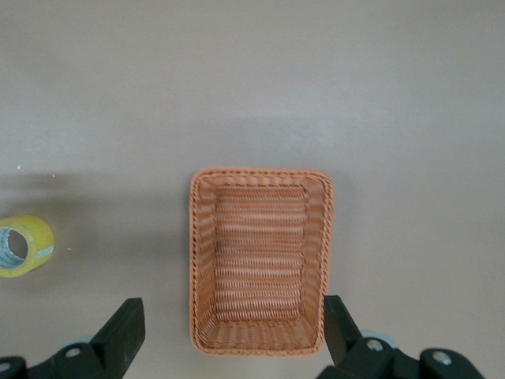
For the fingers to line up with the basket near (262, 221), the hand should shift 3 centimeters right.
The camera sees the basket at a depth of 58 centimeters.
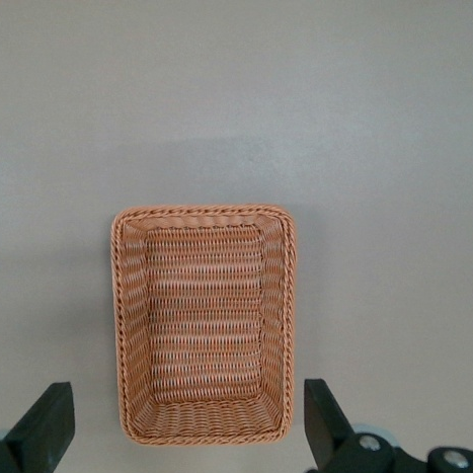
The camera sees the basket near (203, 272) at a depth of 58 centimeters.
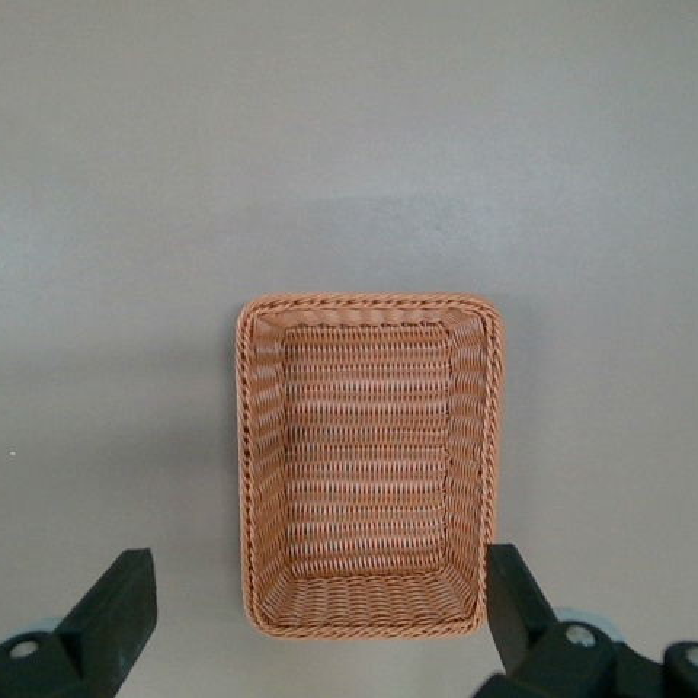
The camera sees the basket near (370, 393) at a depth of 58 centimeters.
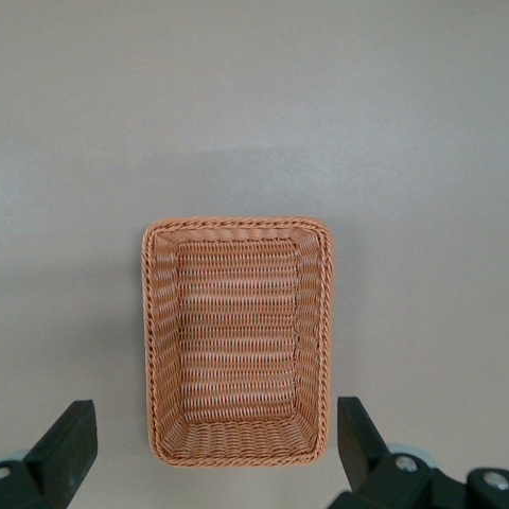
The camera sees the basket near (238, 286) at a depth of 59 centimeters.
